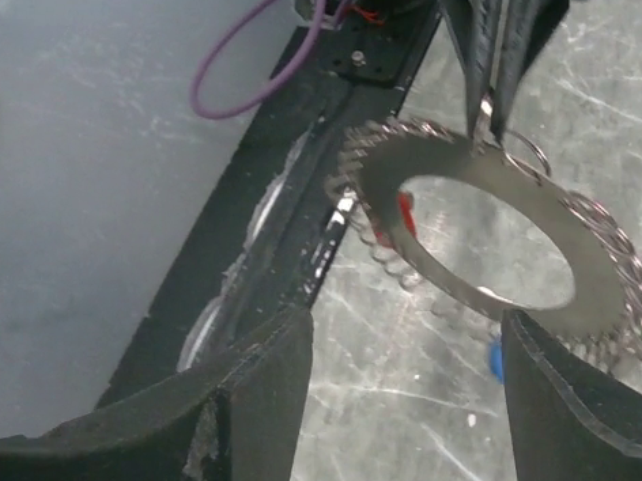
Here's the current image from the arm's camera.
The range from the camera to the spot at pixel (x=195, y=114) is 22 inches.
Out of the spot at pixel (x=185, y=151) and the spot at pixel (x=80, y=53), the one further from the camera is the spot at pixel (x=80, y=53).
Measured in 3D, the distance from the spot at pixel (x=195, y=114) to the spot at pixel (x=539, y=246) is 13 inches.
The spot at pixel (x=491, y=204) is at a depth of 17 inches.
Relative to the camera, the spot at pixel (x=419, y=406) sits at a depth of 15 inches.
The vector from the spot at pixel (x=280, y=171) to the spot at pixel (x=419, y=406) has a length of 9 inches.
